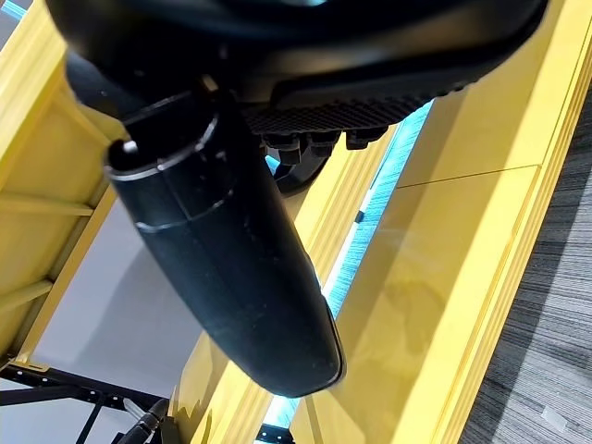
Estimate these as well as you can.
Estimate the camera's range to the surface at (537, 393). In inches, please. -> 20.5
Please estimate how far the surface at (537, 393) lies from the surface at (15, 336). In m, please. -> 1.133
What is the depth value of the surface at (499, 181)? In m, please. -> 0.516
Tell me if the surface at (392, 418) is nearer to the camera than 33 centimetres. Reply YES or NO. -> NO
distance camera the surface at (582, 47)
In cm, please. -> 48.5
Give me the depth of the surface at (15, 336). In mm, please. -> 656
